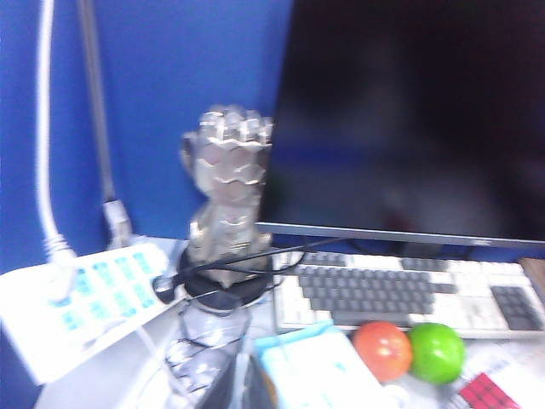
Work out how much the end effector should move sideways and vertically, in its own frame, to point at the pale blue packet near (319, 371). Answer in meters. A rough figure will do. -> Right by 0.06 meters, down by 0.34 meters.
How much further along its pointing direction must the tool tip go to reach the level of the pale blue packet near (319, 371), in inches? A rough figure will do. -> 10 inches.
